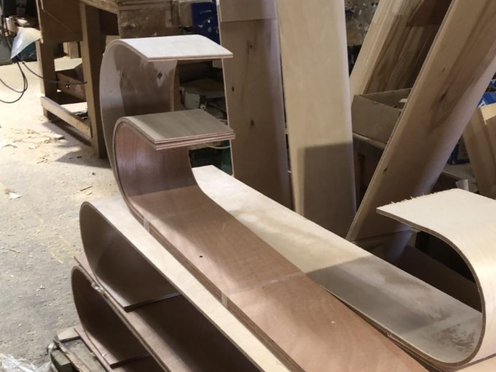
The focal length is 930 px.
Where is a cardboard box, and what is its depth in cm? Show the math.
Location: (377, 114)
Edges: (355, 135), (404, 89)
Span in pixels = sqrt((404 - 355)^2 + (135 - 89)^2) = 67 px
Real span ≈ 21.4 cm
Depth = focal length * real span / span in pixels = 930 * 21.4 / 67 = 297.0 cm
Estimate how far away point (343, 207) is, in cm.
267.6
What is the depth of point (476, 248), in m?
1.644
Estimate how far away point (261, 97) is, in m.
2.812
